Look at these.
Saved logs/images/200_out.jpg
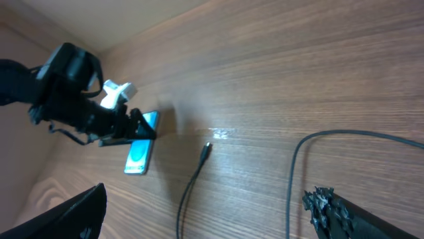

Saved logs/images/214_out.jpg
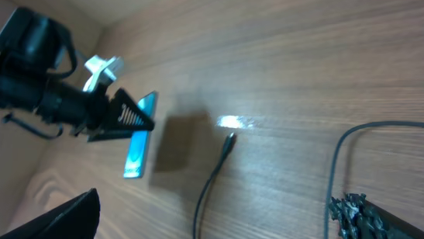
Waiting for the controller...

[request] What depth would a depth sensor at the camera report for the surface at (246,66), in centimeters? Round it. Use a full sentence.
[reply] The range from the camera to the surface at (246,66) is 41 cm.
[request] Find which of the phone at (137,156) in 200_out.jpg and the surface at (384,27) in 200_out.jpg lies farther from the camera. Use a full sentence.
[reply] Of the phone at (137,156) in 200_out.jpg and the surface at (384,27) in 200_out.jpg, the one farther from the camera is the phone at (137,156) in 200_out.jpg.
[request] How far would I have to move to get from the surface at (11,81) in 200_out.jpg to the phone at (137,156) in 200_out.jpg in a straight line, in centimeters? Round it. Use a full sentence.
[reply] Measured point to point, the surface at (11,81) in 200_out.jpg and the phone at (137,156) in 200_out.jpg are 25 cm apart.
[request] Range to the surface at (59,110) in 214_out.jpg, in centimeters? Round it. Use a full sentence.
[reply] Relative to the camera, the surface at (59,110) in 214_out.jpg sits at a depth of 33 cm.
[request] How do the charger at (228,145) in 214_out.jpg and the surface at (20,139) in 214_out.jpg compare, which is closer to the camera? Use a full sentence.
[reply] Of the charger at (228,145) in 214_out.jpg and the surface at (20,139) in 214_out.jpg, the lower depth value goes to the charger at (228,145) in 214_out.jpg.
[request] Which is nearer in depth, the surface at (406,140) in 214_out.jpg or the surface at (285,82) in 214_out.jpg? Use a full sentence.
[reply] In the depth comparison of the surface at (406,140) in 214_out.jpg and the surface at (285,82) in 214_out.jpg, the closer one is the surface at (406,140) in 214_out.jpg.
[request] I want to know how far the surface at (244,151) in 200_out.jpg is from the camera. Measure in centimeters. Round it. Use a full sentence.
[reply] The surface at (244,151) in 200_out.jpg sits 33 cm from the camera.
